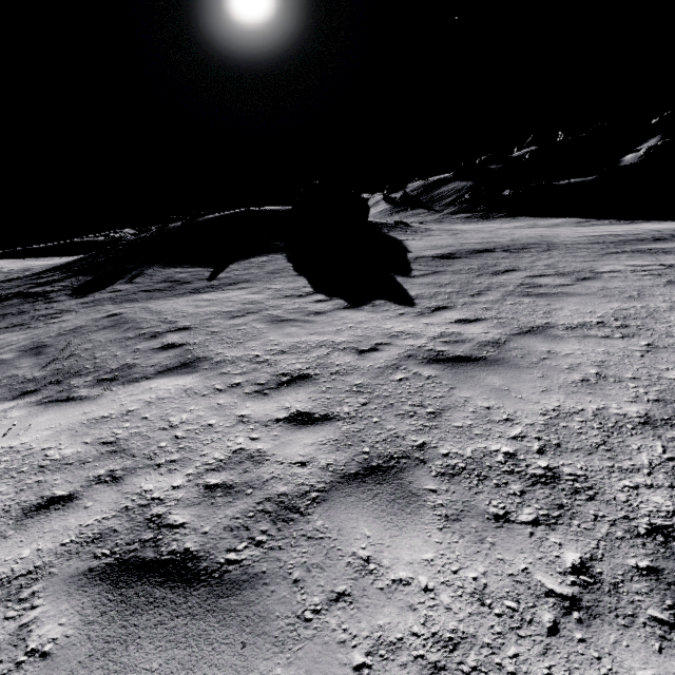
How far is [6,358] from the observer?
7551mm

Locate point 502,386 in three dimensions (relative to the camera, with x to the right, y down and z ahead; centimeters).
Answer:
(203, 60, 414)

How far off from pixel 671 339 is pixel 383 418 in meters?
4.47

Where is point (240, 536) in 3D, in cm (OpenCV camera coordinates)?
(-70, 144, 245)

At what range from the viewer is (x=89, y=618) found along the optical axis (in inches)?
78.1

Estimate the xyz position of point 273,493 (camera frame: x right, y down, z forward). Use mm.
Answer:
(-534, 1301, 2822)

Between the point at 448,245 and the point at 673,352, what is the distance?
12.5m

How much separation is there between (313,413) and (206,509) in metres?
1.56

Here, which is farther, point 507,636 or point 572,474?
point 572,474

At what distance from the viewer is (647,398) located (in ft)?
11.8

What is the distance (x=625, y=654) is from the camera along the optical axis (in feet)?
5.46

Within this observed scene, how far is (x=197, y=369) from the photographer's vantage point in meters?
5.55

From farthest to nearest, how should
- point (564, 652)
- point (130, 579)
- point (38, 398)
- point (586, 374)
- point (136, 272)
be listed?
point (136, 272) > point (38, 398) > point (586, 374) > point (130, 579) > point (564, 652)

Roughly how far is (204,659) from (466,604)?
1.46m

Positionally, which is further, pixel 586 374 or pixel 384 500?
pixel 586 374

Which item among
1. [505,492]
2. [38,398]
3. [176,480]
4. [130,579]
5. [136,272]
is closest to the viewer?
[130,579]

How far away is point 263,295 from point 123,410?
6.75 metres

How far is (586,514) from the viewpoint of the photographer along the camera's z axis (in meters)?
2.42

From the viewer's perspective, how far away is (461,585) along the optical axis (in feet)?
6.67

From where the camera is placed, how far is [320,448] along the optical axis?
335 centimetres

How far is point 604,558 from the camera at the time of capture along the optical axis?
6.96 feet

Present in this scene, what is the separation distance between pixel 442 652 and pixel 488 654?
0.23 m

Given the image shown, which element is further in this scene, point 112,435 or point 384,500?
point 112,435
